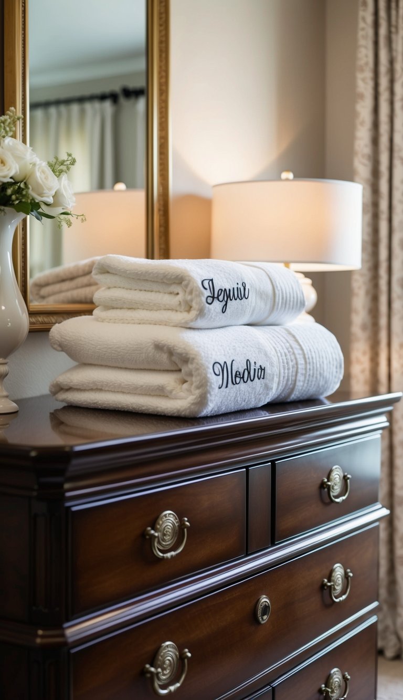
length of the white folded towel at (192, 367) = 0.45 metres
width (the table lamp at (289, 224)) = 0.31 metres
